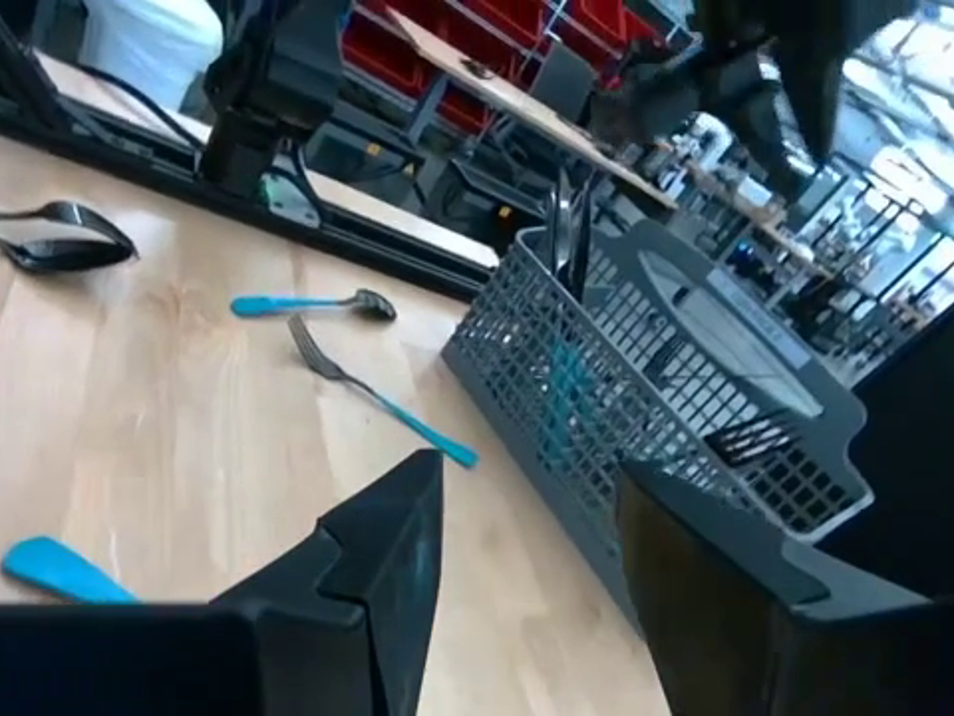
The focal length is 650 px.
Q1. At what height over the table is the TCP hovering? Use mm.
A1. 218

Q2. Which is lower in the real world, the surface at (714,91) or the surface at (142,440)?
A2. surface at (142,440)

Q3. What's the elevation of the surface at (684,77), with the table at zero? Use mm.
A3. 289

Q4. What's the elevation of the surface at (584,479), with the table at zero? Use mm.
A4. 42

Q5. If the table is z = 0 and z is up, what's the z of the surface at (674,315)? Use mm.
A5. 155

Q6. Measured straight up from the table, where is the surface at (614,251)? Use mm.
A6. 158

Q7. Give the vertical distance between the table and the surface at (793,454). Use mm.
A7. 145

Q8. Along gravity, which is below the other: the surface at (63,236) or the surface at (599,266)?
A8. surface at (63,236)

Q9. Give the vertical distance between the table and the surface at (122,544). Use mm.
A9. 0

